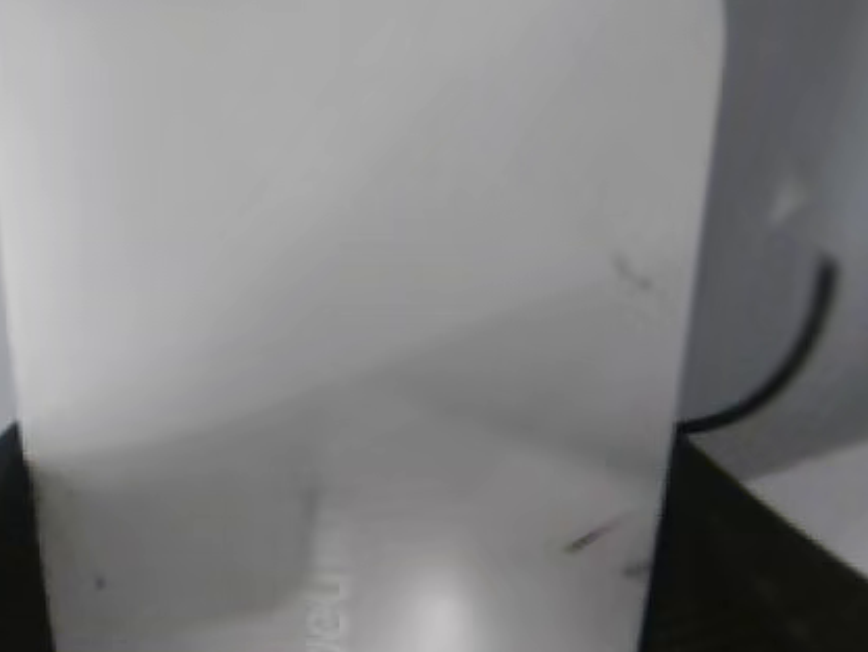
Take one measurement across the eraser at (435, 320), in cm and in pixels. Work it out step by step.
True span ≈ 6.0 cm
Edges: (9, 320), (687, 320)
Apparent span = 687 - 9 = 678 px
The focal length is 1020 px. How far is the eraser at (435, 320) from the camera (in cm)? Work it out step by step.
Distance from the camera = focal length * true span / apparent span = 1020 * 6.0 / 678 = 9.0 cm
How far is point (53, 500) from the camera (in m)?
0.101
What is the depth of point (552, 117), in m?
0.083
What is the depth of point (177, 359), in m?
0.093
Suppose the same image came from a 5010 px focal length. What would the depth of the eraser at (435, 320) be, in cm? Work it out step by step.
Distance from the camera = focal length * true span / apparent span = 5010 * 6.0 / 678 = 44.3 cm
